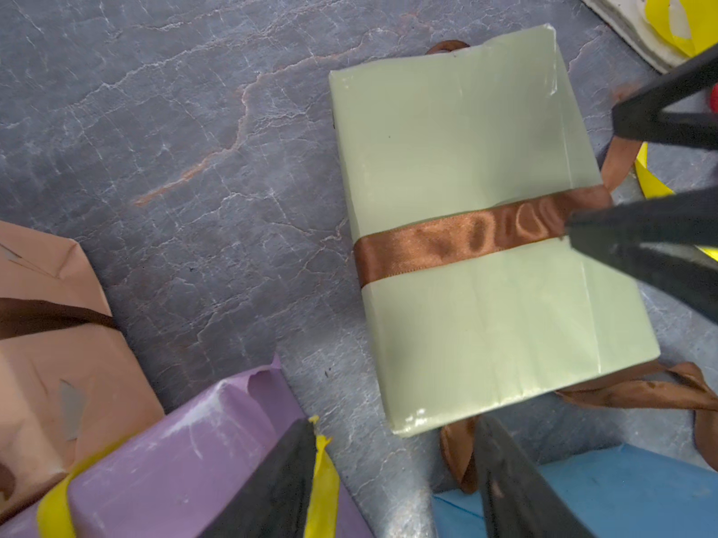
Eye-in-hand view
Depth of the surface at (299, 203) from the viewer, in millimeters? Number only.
213

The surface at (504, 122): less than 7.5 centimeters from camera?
No.

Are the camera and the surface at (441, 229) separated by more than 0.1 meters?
Yes.

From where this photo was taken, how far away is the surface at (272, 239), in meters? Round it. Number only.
0.21

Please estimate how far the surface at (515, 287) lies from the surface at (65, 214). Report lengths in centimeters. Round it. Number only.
28

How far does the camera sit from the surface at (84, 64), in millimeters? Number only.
233

